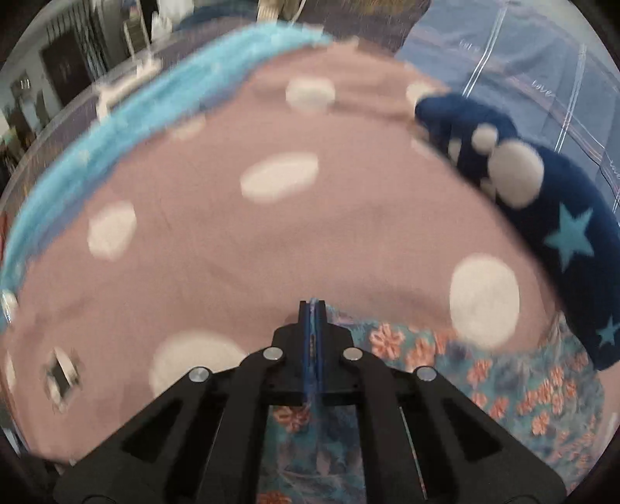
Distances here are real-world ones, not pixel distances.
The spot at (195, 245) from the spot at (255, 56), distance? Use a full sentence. distance from the spot at (195, 245) to the spot at (255, 56) is roughly 14.4 inches
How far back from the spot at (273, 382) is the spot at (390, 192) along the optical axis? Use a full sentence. The spot at (390, 192) is more remote from the camera than the spot at (273, 382) by 4.7 inches.
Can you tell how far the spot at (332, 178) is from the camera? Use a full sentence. From where the picture was taken, the spot at (332, 178) is about 7.7 inches away.
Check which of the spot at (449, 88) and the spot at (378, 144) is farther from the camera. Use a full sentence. Between the spot at (449, 88) and the spot at (378, 144), the object deeper in the scene is the spot at (449, 88).
